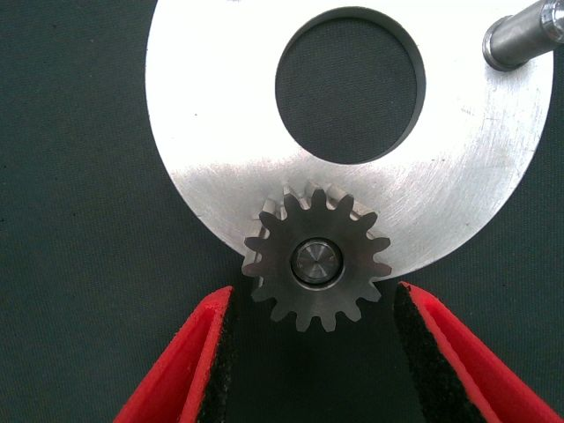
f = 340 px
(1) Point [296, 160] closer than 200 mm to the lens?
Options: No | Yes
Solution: Yes
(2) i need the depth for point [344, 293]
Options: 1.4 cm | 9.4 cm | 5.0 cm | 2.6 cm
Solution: 9.4 cm
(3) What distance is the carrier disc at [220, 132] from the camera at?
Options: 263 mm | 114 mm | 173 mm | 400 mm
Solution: 114 mm
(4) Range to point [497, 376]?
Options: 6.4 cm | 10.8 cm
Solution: 6.4 cm
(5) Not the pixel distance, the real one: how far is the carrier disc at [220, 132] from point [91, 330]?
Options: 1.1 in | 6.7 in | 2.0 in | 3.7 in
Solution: 3.7 in
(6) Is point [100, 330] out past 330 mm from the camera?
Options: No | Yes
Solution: No
